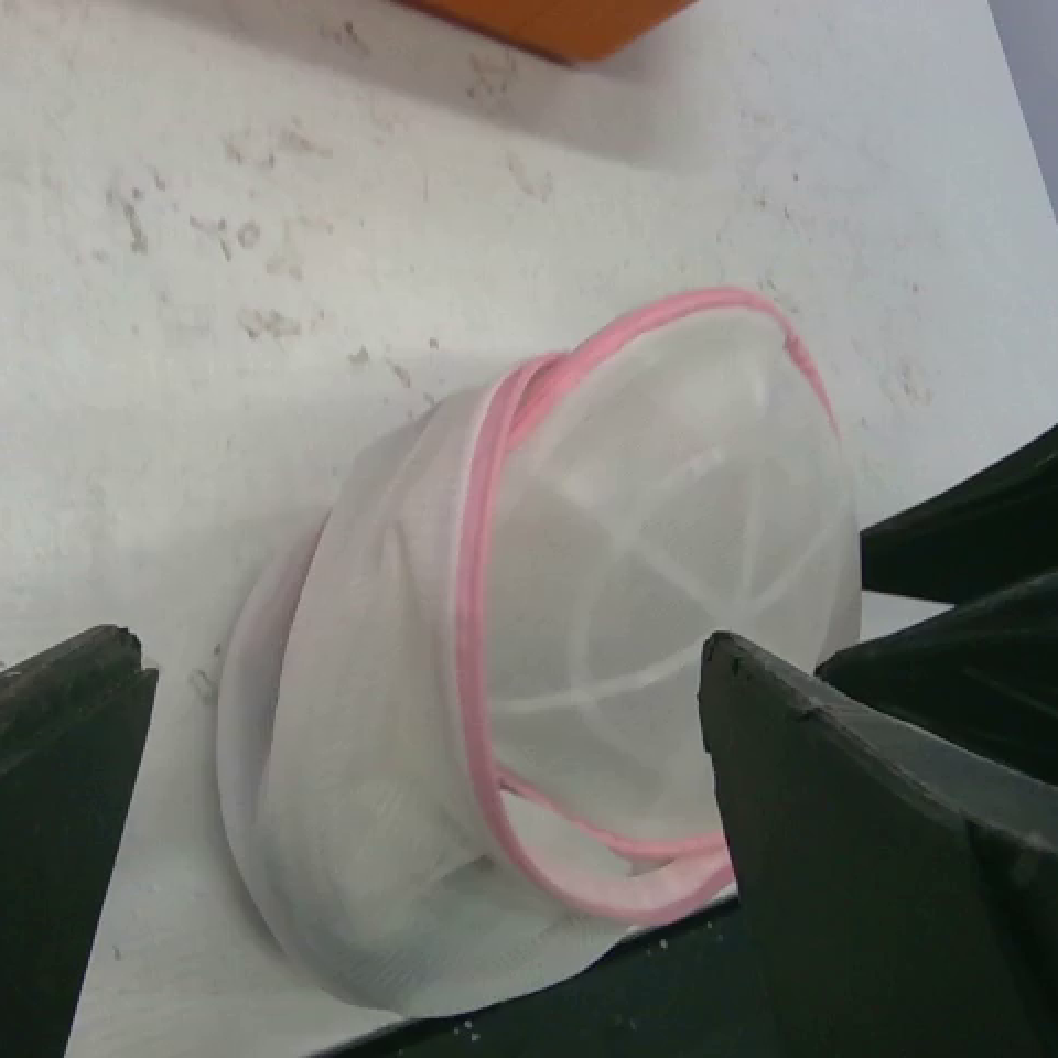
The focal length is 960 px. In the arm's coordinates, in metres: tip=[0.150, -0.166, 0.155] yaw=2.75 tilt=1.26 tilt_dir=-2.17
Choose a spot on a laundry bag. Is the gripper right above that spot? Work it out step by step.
Laundry bag: at (472, 821)
Spot straight below the gripper: (155, 737)
Gap right in the picture: about 0.039 m
Gap up in the picture: about -0.024 m
Picture right, in the arm's axes = (cos(yaw), sin(yaw)) = (cos(2.75), sin(2.75)) = (-0.924, 0.382)
Picture up, in the arm's axes = (-sin(yaw), cos(yaw)) = (-0.382, -0.924)
Move = gap right * picture right + gap up * picture up = 0.039 * (-0.924, 0.382) + (-0.024) * (-0.382, -0.924) = (-0.027, 0.037) m
Goal = tip + move = (0.150, -0.166) + (-0.027, 0.037) = (0.123, -0.129) m
Length of the move = sqrt((-0.027)^2 + 0.037^2) = 0.046 m
Lined up (within 0.02 m)? 0.046 >= 0.02, so no
